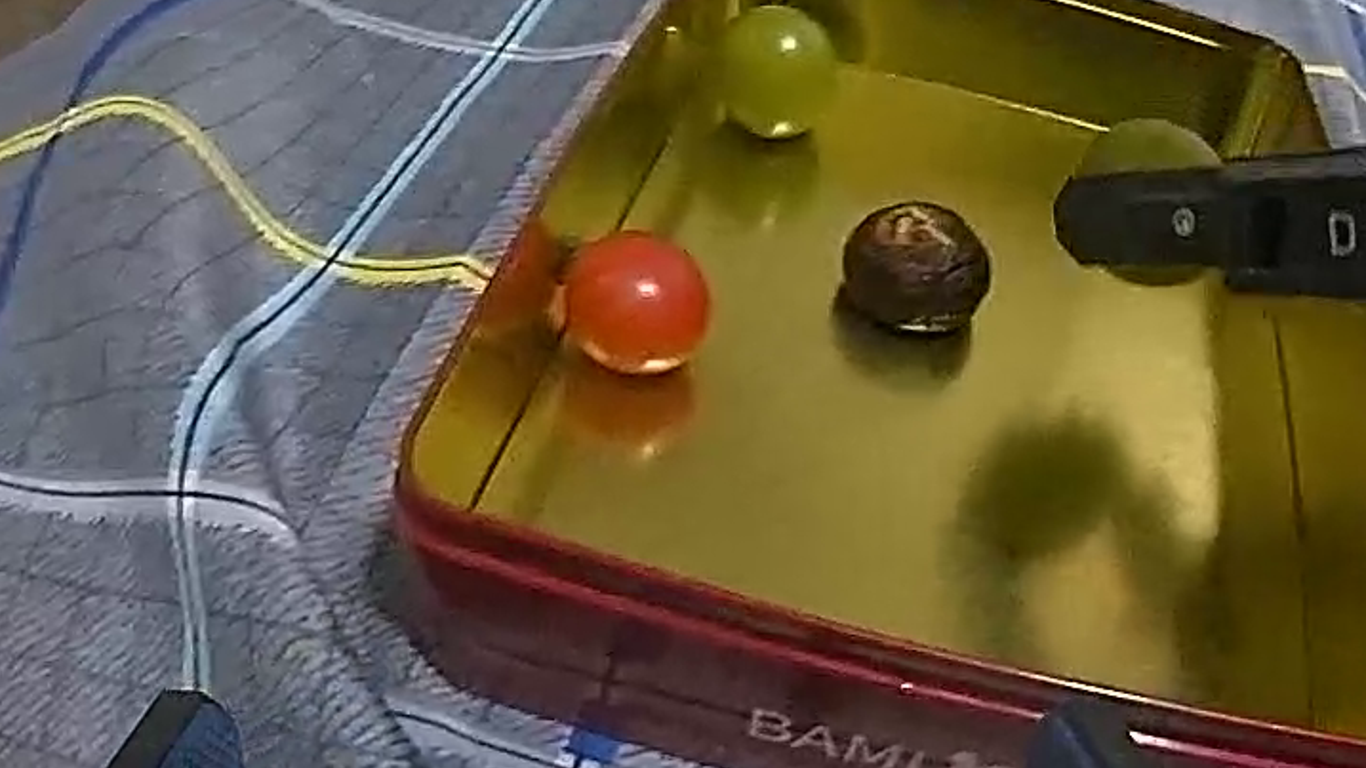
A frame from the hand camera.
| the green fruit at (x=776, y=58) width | 0.033 m |
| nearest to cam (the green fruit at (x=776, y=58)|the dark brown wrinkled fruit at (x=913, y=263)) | the dark brown wrinkled fruit |
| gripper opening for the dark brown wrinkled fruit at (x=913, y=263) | 0.036 m |
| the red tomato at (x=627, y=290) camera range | 0.244 m |
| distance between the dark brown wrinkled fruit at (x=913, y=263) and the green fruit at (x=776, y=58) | 0.077 m |
